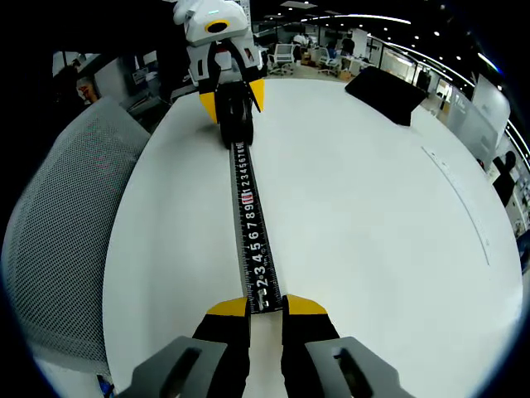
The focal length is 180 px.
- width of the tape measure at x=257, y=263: 3 centimetres.
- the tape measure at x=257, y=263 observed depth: 13 centimetres.
